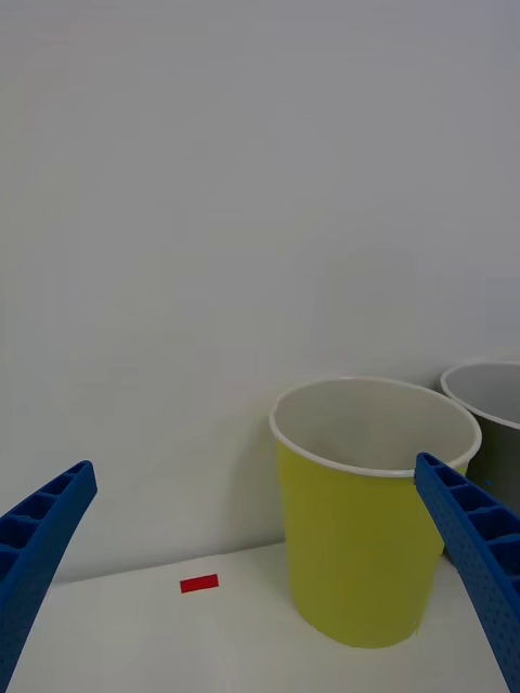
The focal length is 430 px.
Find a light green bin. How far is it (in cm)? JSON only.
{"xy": [363, 520], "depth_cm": 37.4}
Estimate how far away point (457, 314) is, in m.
0.545
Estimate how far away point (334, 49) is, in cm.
41.9
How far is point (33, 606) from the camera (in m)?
0.099
